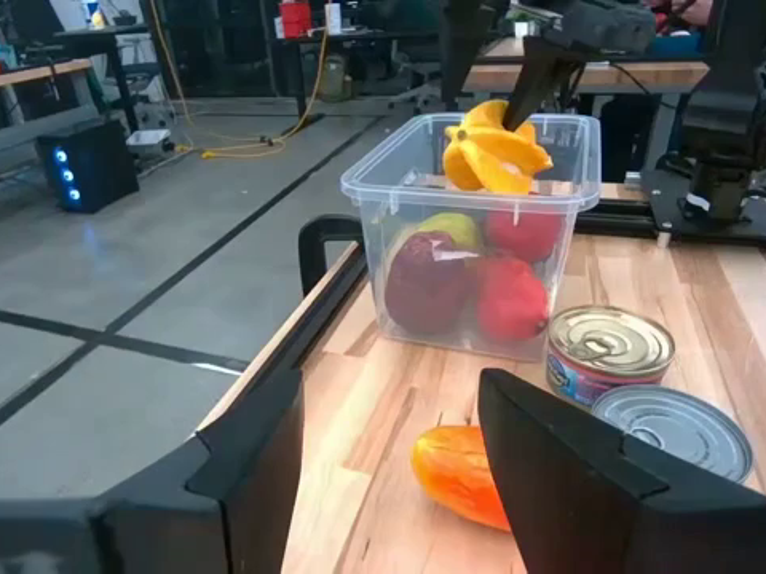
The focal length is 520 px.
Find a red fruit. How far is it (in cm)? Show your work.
Position in the image: (529, 238)
Endpoints: (488, 234), (556, 239)
Size in the image = sqrt((556 - 488)^2 + (239 - 234)^2) = 68 px
Actual size ≈ 4.6 cm
Distance = focal length * actual size / size in the image = 520 * 4.6 / 68 = 35.2 cm
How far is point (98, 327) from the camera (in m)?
2.111
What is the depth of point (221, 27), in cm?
511.4
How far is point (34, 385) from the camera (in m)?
1.813
